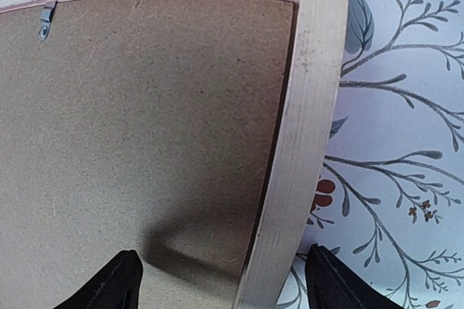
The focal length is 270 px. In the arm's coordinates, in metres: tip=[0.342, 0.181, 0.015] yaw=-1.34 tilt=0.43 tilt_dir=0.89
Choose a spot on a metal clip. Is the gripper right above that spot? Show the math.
Metal clip: at (47, 13)
Spot straight below the gripper: (222, 264)
Gap right in the picture ≈ -0.086 m
Gap up in the picture ≈ 0.110 m
Picture right, in the arm's axes = (cos(yaw), sin(yaw)) = (cos(-1.34), sin(-1.34)) = (0.229, -0.973)
Picture up, in the arm's axes = (-sin(yaw), cos(yaw)) = (0.973, 0.229)
Move = gap right * picture right + gap up * picture up = -0.086 * (0.229, -0.973) + 0.110 * (0.973, 0.229) = (0.087, 0.109) m
New position = tip + move = (0.342, 0.181) + (0.087, 0.109) = (0.429, 0.290) m
Distance to move = sqrt(0.087^2 + 0.109^2) = 0.139 m
Lined up (within 0.02 m)? 0.139 >= 0.02, so no
